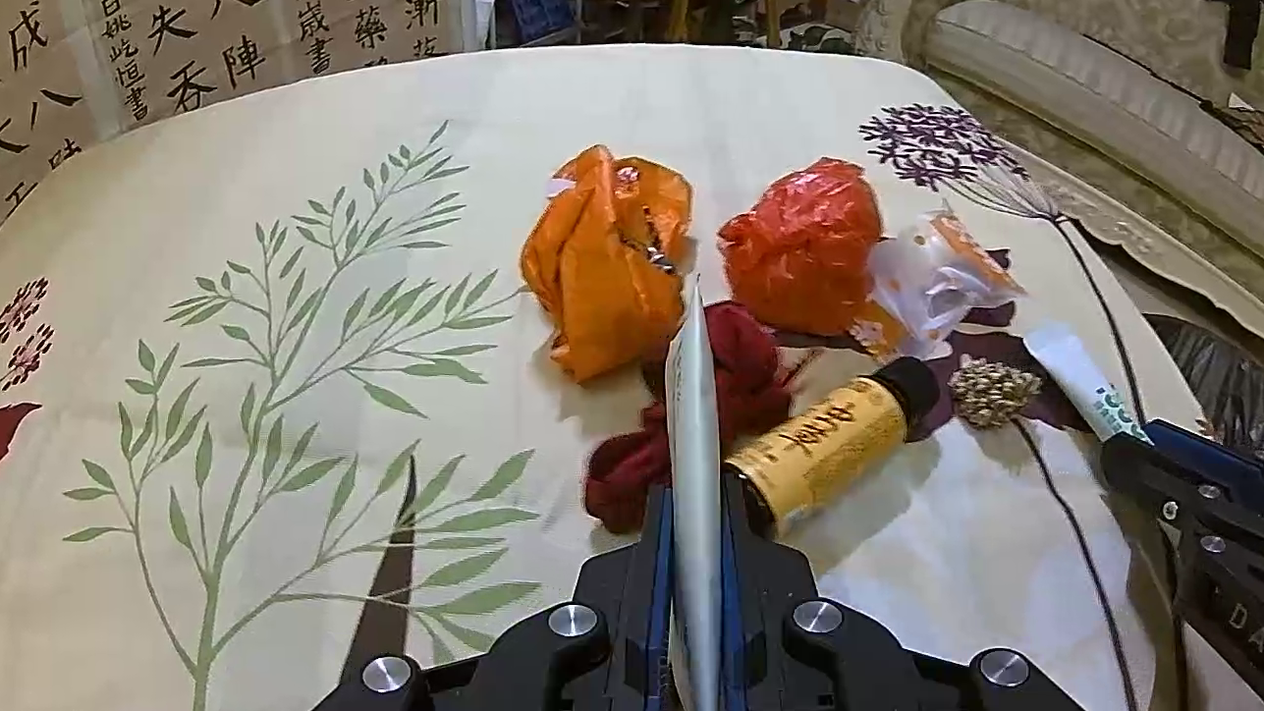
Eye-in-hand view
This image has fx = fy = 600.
### How wide is the red-orange plastic bag @ (796, 254), so I know how far to open the claw?
A: 0.100 metres B: 0.476 metres C: 0.218 metres D: 0.046 metres
D

